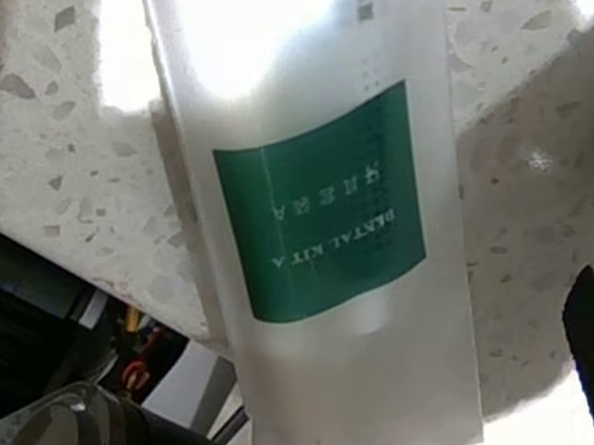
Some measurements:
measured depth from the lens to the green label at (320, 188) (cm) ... 12
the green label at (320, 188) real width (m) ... 0.03
